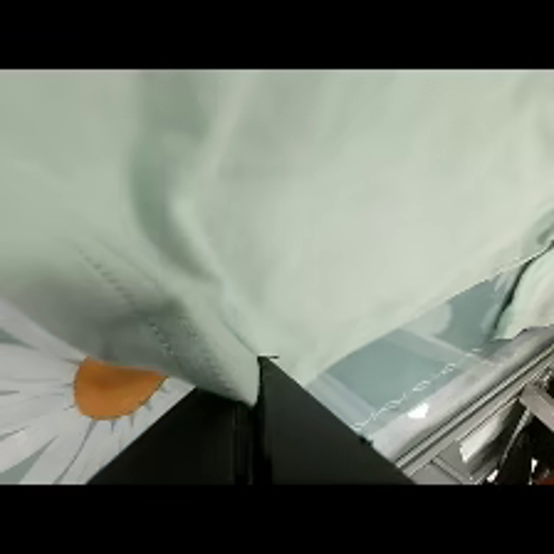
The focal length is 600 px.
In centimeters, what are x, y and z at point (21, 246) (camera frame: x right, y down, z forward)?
(-5.9, -1.0, 14.7)

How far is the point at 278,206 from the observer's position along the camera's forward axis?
20.7 centimetres

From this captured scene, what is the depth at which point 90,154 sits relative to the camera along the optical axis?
14.6 cm

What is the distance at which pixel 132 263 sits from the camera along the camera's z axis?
0.168 meters

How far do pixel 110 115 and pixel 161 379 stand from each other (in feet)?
0.327

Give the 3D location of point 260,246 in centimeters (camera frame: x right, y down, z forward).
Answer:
(0.1, -1.4, 21.2)

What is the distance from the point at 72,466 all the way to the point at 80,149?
0.111 m

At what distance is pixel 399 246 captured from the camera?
0.913ft

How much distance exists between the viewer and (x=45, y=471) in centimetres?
19.3

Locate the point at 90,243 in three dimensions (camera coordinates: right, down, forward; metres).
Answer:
(-0.044, -0.011, 0.158)

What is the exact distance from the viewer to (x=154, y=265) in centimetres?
17.4

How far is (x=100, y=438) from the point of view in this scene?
0.203 meters

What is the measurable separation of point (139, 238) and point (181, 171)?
0.073 ft

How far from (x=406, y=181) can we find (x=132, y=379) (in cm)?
14.0

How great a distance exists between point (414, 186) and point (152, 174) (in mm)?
137

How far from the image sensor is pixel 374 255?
269 millimetres

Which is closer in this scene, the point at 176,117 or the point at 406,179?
the point at 176,117

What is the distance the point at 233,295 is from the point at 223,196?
41mm

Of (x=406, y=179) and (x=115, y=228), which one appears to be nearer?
(x=115, y=228)

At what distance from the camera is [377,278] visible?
0.282 m

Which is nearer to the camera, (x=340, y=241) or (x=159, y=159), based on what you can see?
(x=159, y=159)
